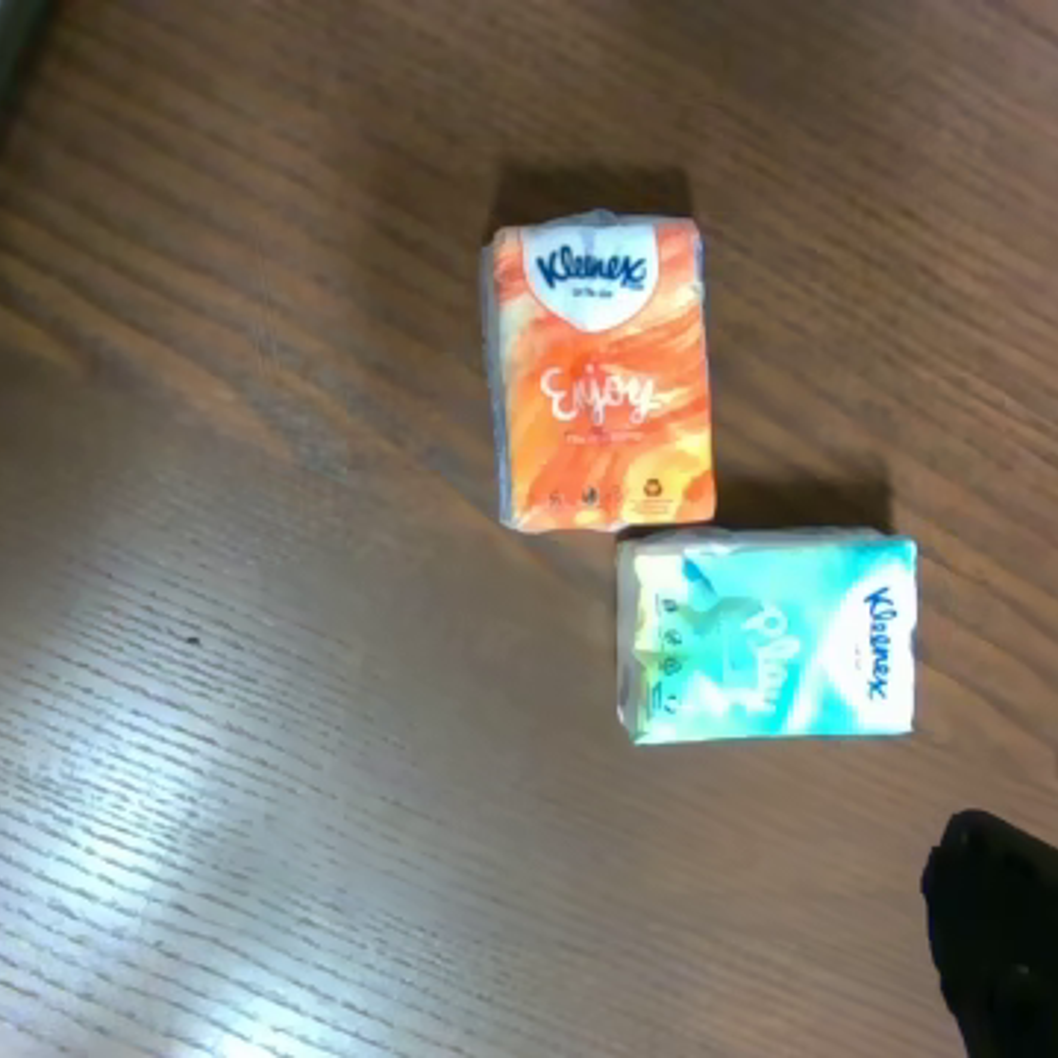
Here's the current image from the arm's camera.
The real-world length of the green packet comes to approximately 3 inches.
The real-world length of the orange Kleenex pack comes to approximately 3 inches.
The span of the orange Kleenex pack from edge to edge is 2 inches.
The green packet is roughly 2 inches across.
